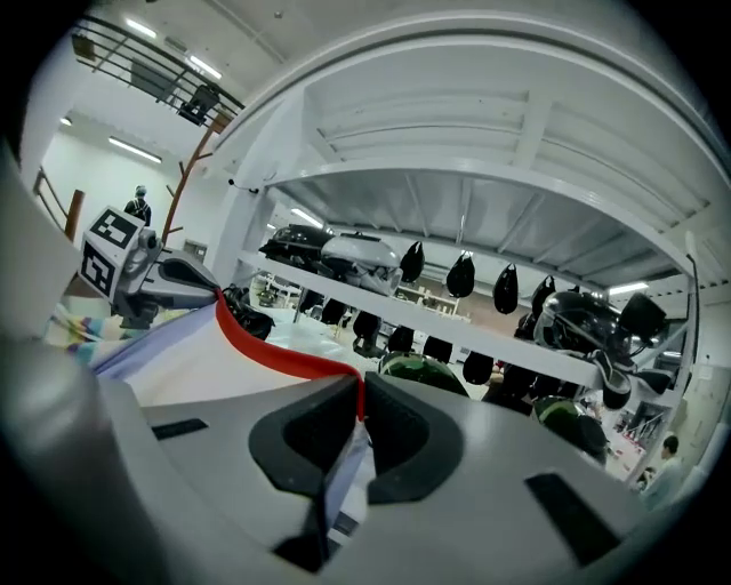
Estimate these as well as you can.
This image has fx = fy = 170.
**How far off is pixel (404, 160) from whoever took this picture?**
46.5 cm

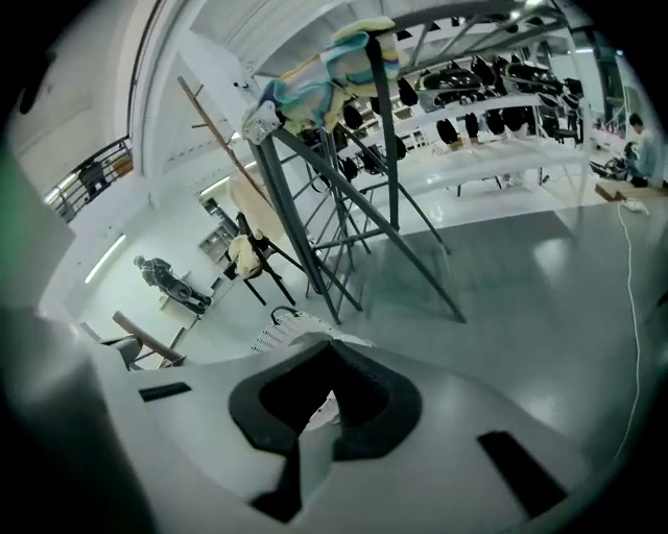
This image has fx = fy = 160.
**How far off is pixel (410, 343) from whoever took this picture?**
62.8 cm

